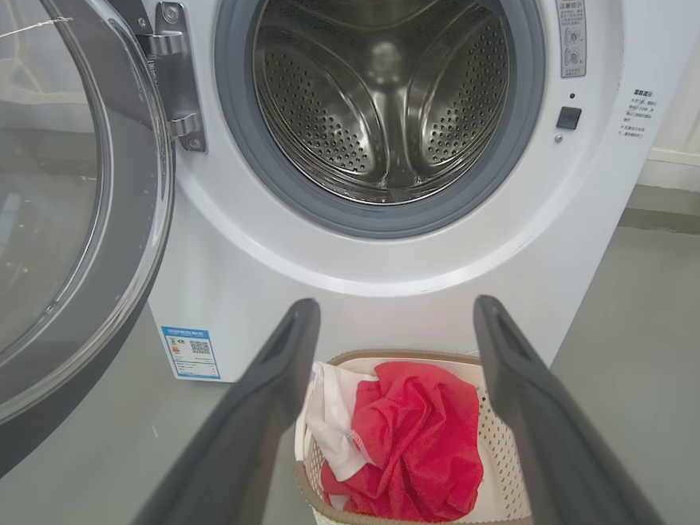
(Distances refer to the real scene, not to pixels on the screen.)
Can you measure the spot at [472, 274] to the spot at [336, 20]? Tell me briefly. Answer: ~52 cm
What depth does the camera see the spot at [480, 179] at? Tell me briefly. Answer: Depth: 45 cm.
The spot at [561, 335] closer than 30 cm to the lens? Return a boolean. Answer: false
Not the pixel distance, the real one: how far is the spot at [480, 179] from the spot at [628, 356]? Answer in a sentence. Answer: It's about 61 cm.
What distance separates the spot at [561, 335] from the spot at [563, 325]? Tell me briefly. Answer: 2 cm
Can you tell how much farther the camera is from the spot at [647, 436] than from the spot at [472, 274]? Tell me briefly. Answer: Approximately 9 cm.
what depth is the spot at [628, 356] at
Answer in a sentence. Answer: It's about 75 cm away.
